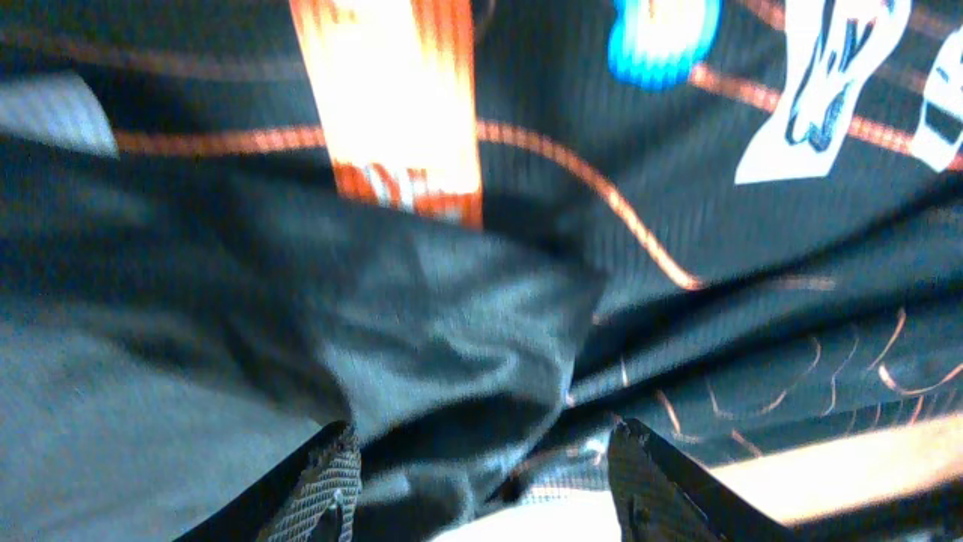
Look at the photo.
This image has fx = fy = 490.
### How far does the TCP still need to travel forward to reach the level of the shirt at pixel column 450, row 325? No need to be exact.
1 centimetre.

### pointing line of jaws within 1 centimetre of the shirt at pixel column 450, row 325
No.

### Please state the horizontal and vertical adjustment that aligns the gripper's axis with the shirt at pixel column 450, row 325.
Go 0.2 inches left and 0.8 inches up.

